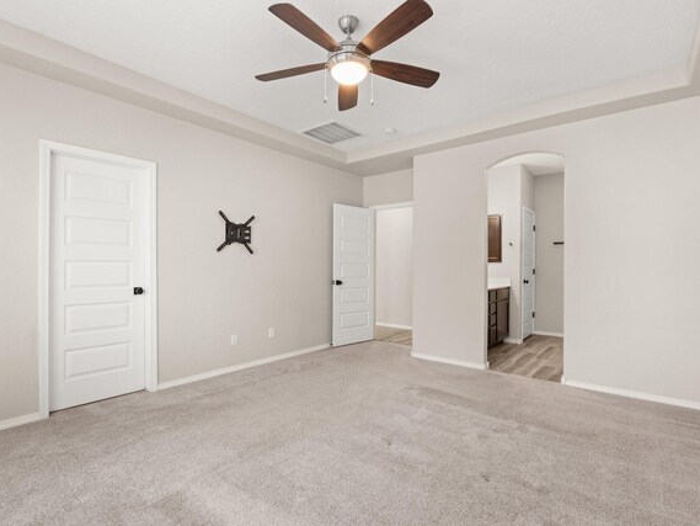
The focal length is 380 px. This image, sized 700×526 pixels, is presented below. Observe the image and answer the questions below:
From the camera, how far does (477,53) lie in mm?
2851

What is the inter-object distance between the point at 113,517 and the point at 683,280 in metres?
4.37

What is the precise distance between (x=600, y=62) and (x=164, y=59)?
3.38m

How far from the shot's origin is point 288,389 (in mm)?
3659

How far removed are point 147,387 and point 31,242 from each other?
161cm

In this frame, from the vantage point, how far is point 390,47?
2789 millimetres

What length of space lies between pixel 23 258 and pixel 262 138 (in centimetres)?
251

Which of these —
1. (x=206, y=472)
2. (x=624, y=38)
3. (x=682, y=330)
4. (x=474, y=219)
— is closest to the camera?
(x=206, y=472)

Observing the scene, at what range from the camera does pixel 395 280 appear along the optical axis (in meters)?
7.47

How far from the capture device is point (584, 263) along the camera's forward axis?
3.75 meters

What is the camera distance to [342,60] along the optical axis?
7.68 ft

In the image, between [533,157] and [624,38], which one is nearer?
[624,38]

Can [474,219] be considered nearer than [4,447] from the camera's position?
No

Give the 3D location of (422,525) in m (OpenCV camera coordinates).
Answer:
(0.34, 1.22, 1.77)

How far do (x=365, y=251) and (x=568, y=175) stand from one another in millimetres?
2963

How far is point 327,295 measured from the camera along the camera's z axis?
18.2 ft

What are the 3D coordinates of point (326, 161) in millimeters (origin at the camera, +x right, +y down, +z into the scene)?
(-326, -1408, 5312)

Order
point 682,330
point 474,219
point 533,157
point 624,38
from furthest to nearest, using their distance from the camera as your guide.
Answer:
point 533,157
point 474,219
point 682,330
point 624,38

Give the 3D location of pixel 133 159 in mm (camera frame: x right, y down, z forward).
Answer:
(-1986, -948, 3489)

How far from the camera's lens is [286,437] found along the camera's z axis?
8.73 feet

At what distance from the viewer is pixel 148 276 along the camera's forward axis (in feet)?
11.9

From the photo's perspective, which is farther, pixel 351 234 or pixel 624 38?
pixel 351 234

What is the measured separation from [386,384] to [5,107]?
12.7 ft
